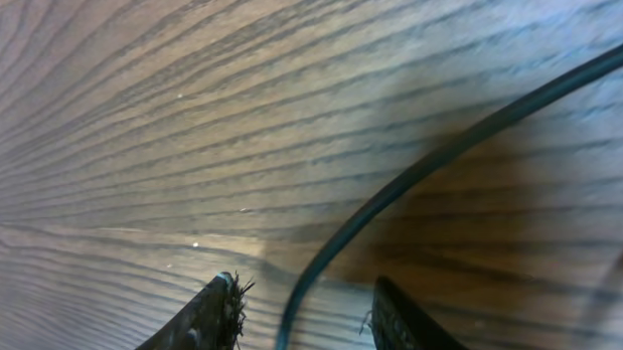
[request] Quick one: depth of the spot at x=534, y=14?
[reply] Around 7.7 centimeters.
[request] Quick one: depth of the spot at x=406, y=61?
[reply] Around 9.0 centimeters.
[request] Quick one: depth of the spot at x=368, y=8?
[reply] Around 9.3 centimeters.
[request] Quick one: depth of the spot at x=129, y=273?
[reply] Around 15.1 centimeters.
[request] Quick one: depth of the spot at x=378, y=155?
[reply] Around 9.6 centimeters.
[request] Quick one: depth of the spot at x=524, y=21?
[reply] Around 7.8 centimeters.
